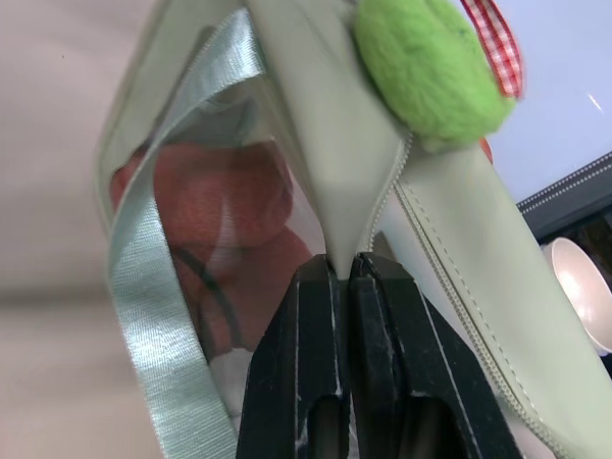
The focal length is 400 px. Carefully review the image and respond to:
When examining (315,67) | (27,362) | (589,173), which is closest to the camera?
(315,67)

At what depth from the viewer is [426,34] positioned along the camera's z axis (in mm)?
108

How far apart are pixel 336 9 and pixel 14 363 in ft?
0.574

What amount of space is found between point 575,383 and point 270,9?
0.431 feet

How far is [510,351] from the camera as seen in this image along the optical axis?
0.367 feet

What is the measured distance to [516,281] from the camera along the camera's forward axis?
0.401 ft

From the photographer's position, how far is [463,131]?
111mm

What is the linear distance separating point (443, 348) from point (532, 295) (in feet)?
0.240

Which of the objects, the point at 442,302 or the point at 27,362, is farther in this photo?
the point at 27,362

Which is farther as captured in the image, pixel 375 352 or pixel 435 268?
pixel 435 268

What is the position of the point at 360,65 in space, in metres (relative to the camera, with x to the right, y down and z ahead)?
(0.015, -0.044, 0.109)

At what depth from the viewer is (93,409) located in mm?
163

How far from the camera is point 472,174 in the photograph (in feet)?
0.421

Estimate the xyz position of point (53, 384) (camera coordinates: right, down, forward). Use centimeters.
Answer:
(-10.3, 6.3, 16.0)

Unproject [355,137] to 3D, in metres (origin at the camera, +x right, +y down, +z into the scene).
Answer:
(0.012, -0.023, 0.101)

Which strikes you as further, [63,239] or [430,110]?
[63,239]

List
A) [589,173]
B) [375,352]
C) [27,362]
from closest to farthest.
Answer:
[375,352] → [27,362] → [589,173]

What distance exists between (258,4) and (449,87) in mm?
55

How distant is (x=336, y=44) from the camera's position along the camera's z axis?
10.7 cm

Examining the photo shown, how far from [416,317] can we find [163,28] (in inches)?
5.16

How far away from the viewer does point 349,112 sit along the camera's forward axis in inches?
4.04

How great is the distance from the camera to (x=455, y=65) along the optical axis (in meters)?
0.109

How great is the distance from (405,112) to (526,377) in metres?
0.079
